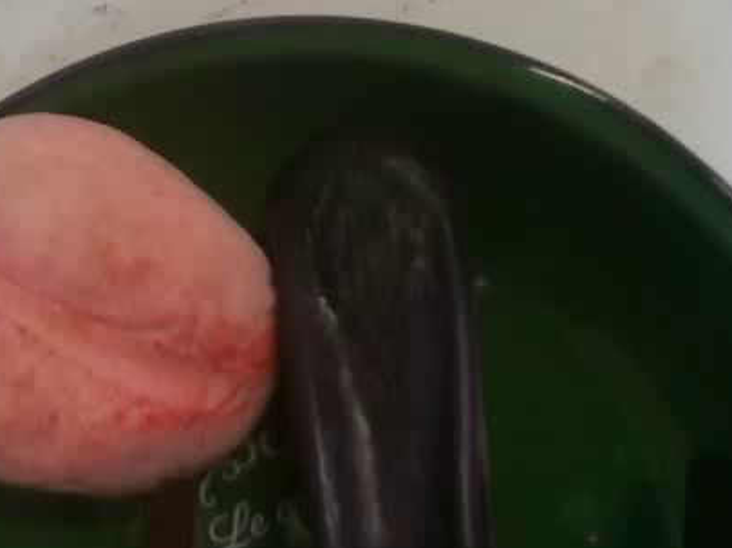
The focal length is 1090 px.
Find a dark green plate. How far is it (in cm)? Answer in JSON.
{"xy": [647, 333], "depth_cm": 21.6}
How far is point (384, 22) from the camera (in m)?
0.218
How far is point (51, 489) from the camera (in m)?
0.194
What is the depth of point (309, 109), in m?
0.226
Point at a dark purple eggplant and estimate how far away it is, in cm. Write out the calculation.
Location: (371, 274)
Opposite edges: (288, 416), (482, 394)
Size in pixels = √((482 − 288)² + (416 − 394)²) = 195 px
True size ≈ 3.5 cm
Depth = focal length × true size / size in pixels = 1090 × 3.5 / 195 = 19.6 cm
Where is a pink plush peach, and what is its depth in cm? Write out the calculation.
Location: (78, 346)
Opposite edges: (20, 484), (160, 158)
Size in pixels = √((160 − 20)² + (484 − 158)²) = 355 px
True size ≈ 6.3 cm
Depth = focal length × true size / size in pixels = 1090 × 6.3 / 355 = 19.3 cm
